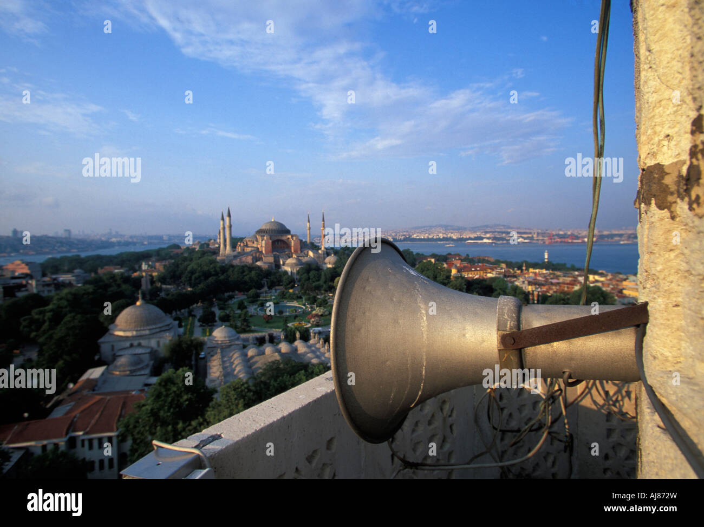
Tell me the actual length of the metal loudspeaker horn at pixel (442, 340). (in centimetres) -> 65.4
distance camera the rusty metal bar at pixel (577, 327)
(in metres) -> 0.862
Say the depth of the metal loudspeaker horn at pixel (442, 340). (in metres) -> 0.989
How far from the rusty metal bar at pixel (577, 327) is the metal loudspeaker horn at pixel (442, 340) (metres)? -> 0.257
